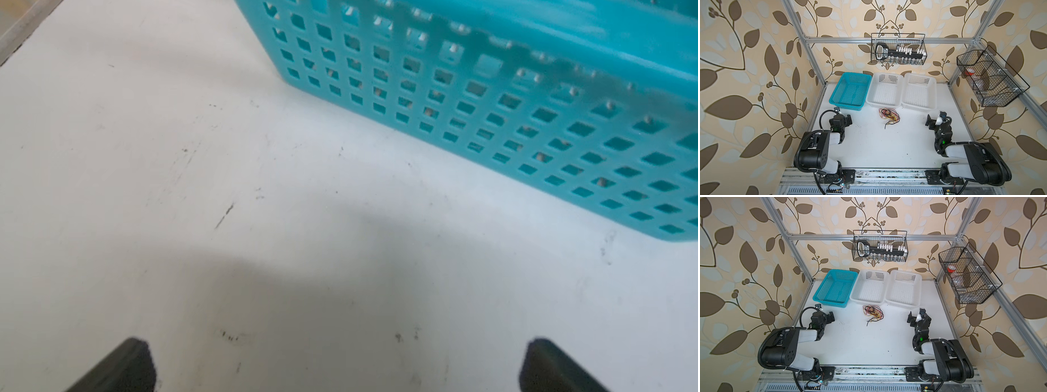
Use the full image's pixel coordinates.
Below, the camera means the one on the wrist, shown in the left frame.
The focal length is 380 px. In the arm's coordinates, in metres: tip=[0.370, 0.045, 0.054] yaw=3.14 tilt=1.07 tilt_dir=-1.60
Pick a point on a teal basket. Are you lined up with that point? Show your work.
Teal basket: at (531, 0)
Where the gripper would land if lowered straight down: (331, 381)
Gap right in the image ~ 0.034 m
Gap up in the image ~ 0.048 m
Image right, in the arm's axes = (cos(yaw), sin(yaw)) = (cos(3.14), sin(3.14)) = (-1.000, 0.002)
Image up, in the arm's axes = (-sin(yaw), cos(yaw)) = (-0.002, -1.000)
Move = gap right * image right + gap up * image up = 0.034 * (-1.000, 0.002) + 0.048 * (-0.002, -1.000) = (-0.034, -0.048) m
Goal = tip + move = (0.370, 0.045) + (-0.034, -0.048) = (0.336, -0.003) m
Length of the move = sqrt((-0.034)**2 + (-0.048)**2) = 0.059 m
Lined up (within 0.02 m)? 0.059 >= 0.02, so no
